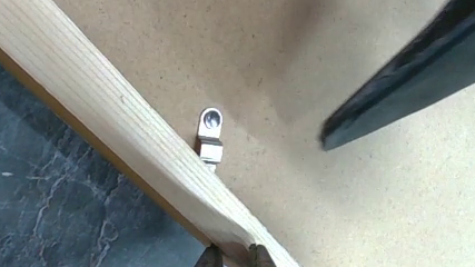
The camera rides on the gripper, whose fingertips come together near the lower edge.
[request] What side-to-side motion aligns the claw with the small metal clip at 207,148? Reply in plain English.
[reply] Approximately 7 millimetres to the left.
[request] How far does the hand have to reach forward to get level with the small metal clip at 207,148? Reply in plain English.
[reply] Close to 19 millimetres.
